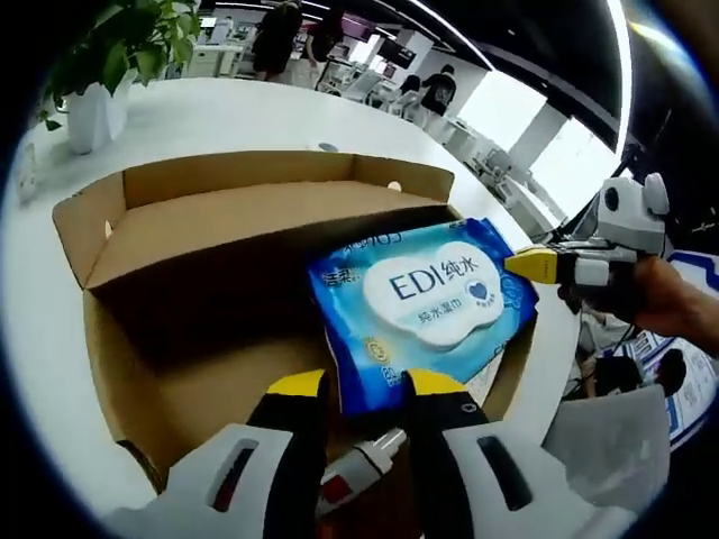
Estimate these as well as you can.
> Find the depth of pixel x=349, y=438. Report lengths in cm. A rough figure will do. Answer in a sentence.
Pixel x=349, y=438 sits 13 centimeters from the camera.
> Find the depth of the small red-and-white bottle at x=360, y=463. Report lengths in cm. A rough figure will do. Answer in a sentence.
The small red-and-white bottle at x=360, y=463 sits 11 centimeters from the camera.
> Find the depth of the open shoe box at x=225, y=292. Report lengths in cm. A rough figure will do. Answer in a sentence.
The open shoe box at x=225, y=292 sits 12 centimeters from the camera.
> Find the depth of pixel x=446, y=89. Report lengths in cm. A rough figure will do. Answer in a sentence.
Pixel x=446, y=89 sits 273 centimeters from the camera.
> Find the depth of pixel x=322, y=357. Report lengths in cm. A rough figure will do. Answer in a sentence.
Pixel x=322, y=357 sits 17 centimeters from the camera.
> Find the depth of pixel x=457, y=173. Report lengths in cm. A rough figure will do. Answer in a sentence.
Pixel x=457, y=173 sits 74 centimeters from the camera.
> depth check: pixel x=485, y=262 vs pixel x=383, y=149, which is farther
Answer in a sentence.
Of pixel x=485, y=262 and pixel x=383, y=149, the more distant from the viewpoint is pixel x=383, y=149.
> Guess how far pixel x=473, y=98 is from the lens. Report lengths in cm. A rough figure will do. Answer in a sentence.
The distance from the camera to pixel x=473, y=98 is 420 centimeters.
